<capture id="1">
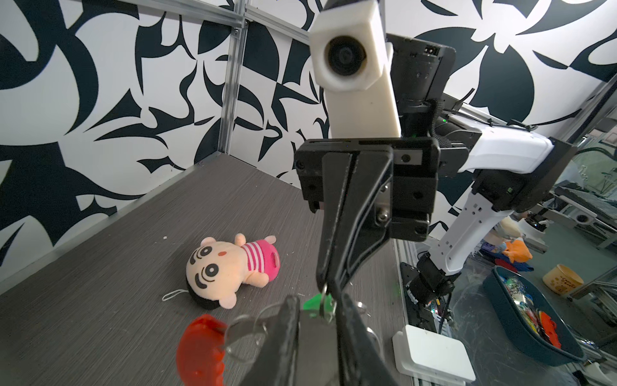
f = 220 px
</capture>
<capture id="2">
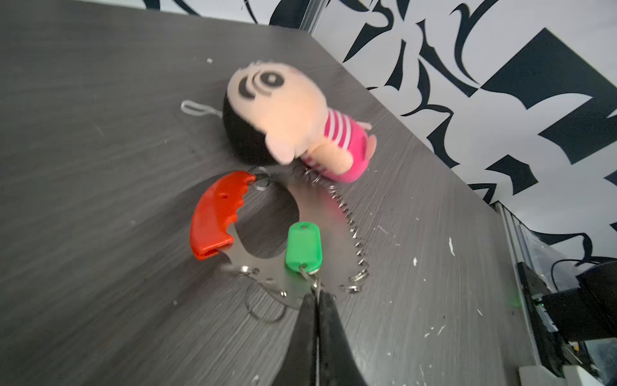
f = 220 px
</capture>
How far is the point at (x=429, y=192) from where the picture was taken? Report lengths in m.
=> Maybe 0.426m.
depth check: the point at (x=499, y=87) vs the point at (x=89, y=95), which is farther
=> The point at (x=499, y=87) is more distant.
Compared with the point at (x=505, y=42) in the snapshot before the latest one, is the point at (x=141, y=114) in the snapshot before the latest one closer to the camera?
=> Yep.
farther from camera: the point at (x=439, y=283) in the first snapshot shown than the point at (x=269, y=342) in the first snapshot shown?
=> Yep.
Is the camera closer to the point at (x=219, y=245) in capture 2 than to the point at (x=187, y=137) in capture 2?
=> Yep.
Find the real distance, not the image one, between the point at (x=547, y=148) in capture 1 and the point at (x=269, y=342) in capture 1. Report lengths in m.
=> 0.443m or so.
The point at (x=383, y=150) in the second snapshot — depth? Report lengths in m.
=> 0.434m.
